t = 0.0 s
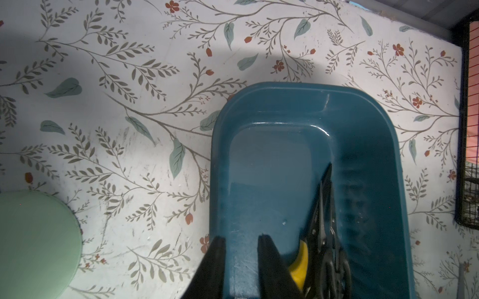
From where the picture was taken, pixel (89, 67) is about 17.9 cm away.
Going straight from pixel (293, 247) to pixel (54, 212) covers 23.7 cm.
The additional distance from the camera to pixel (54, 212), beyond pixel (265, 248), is 7.2 cm.
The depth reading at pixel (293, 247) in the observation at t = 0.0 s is 18.9 cm.
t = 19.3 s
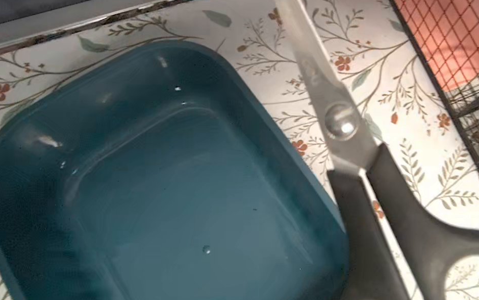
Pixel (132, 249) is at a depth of 28.0 cm.
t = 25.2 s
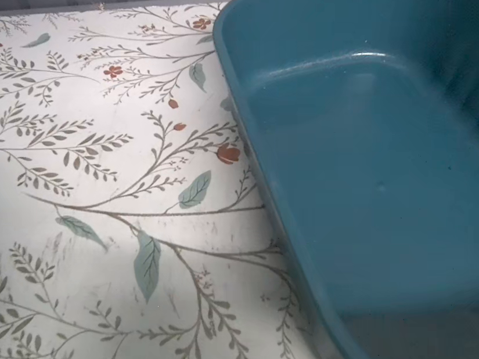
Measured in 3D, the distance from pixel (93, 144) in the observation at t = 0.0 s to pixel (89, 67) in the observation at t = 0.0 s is 7.9 cm.
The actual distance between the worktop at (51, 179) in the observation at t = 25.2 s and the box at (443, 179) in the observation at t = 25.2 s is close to 24.6 cm.
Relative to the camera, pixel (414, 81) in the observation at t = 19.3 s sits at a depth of 29.6 cm.
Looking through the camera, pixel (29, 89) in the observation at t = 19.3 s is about 33.1 cm away.
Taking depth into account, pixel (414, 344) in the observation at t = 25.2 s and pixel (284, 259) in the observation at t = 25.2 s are 6.8 cm apart.
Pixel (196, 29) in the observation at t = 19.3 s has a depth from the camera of 33.4 cm.
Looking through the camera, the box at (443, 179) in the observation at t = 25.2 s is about 25.1 cm away.
